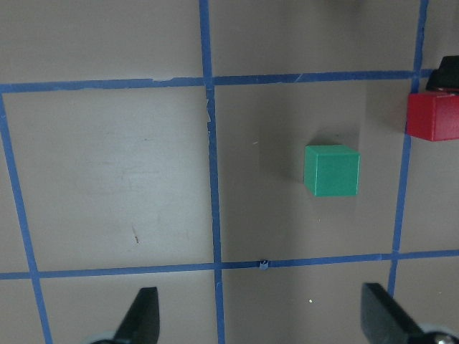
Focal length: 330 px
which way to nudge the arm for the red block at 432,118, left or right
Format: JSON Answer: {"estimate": "right"}
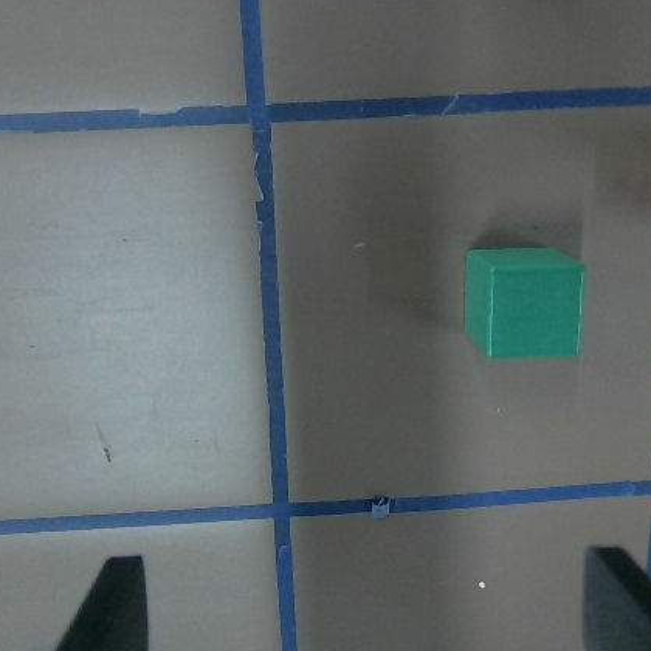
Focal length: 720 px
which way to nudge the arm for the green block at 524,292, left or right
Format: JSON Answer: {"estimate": "right"}
